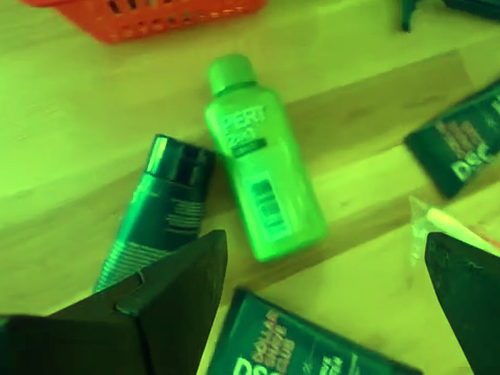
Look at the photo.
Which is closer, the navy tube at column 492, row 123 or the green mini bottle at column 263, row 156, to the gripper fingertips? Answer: That would be the green mini bottle.
